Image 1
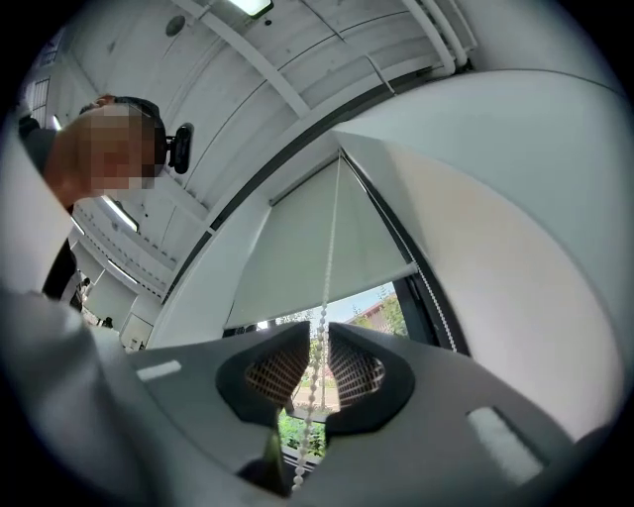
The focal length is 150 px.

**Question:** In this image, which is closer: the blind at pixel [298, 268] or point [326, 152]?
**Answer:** The blind at pixel [298, 268].

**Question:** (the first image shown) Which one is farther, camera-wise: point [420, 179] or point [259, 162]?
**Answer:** Point [259, 162].

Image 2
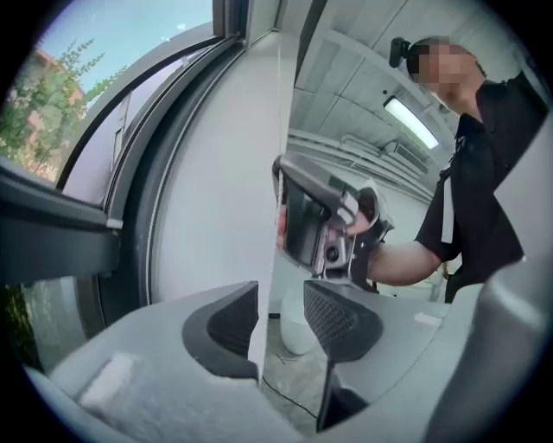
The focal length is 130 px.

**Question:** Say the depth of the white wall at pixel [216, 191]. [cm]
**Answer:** Approximately 22.3 cm.

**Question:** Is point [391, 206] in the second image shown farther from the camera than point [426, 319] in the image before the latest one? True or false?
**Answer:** True.

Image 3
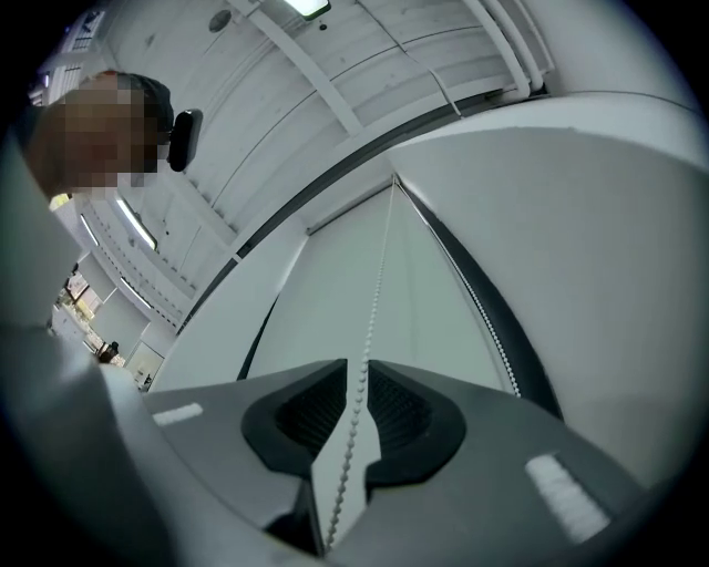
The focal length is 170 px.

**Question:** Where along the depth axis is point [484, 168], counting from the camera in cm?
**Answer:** Approximately 10.7 cm.

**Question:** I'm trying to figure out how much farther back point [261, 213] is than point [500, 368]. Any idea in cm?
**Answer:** Approximately 103.7 cm.

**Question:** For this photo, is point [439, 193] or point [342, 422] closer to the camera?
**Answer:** Point [342, 422].

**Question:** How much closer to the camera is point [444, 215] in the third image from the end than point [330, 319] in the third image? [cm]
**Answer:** 33.2 cm.

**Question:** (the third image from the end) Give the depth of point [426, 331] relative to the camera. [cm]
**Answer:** Approximately 22.0 cm.

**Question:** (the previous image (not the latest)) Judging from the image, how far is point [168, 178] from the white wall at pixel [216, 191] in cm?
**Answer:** Approximately 10.6 cm.

